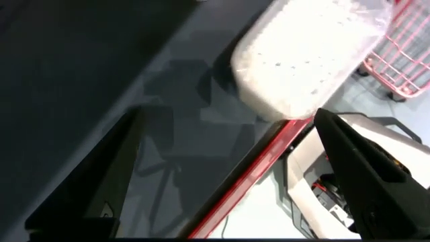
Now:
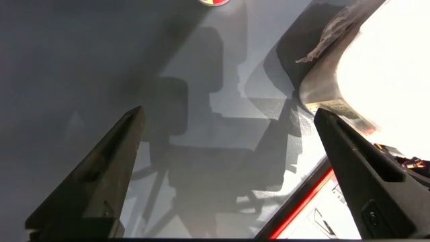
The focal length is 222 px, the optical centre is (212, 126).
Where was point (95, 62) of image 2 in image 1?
[102, 54]
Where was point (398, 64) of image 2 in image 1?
[290, 38]
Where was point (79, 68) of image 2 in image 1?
[89, 58]
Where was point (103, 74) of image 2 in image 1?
[107, 63]
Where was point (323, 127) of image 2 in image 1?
on the gripper
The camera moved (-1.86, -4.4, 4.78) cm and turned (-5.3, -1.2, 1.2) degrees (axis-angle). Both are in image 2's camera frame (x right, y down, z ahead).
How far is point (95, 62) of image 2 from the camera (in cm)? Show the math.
In image 1: (102, 54)
Lens distortion: small
Without the rotation = (102, 54) rotated by (5.3, 1.2, -1.2) degrees = (102, 34)
Disparity in y = 34 − 62 = -28 px
Pixels from centre = 34 − 126 = -92 px
Depth = (focal length × move down − pixels from centre × move ahead) ÷ disparity = (222 × (-4.4) − (-92) × 4.78) ÷ (-28) = (-976.8 − (-439.76)) ÷ (-28) = -537.04 ÷ (-28) = 19.2 cm
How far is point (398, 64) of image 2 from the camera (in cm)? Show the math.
In image 1: (290, 38)
Lens distortion: small
Without the rotation = (290, 38) rotated by (5.3, 1.2, -1.2) degrees = (297, 11)
Disparity in x = 297 − 398 = -101 px
Pixels from centre = 297 − 212 = 85 px
Depth = (focal length × move right − pixels from centre × move ahead) ÷ disparity = (222 × (-1.86) − 85 × 4.78) ÷ (-101) = (-412.92 − 406.3) ÷ (-101) = -819.22 ÷ (-101) = 8.1 cm
